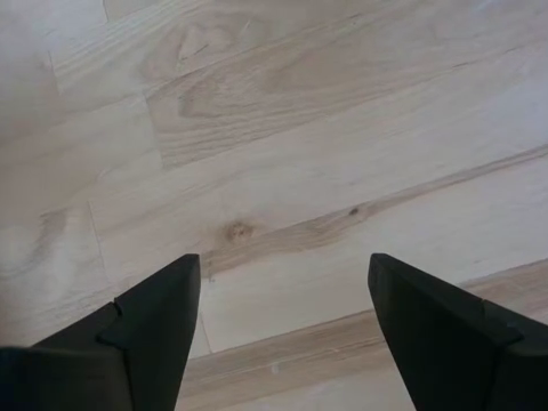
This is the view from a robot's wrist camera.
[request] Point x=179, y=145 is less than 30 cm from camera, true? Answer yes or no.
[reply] yes
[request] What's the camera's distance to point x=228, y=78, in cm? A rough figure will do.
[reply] Maybe 19 cm.
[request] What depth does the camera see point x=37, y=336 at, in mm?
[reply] It's about 191 mm away.
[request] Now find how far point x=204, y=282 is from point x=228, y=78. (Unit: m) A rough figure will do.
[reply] Somewhere around 0.11 m.
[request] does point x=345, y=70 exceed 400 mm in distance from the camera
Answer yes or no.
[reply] no
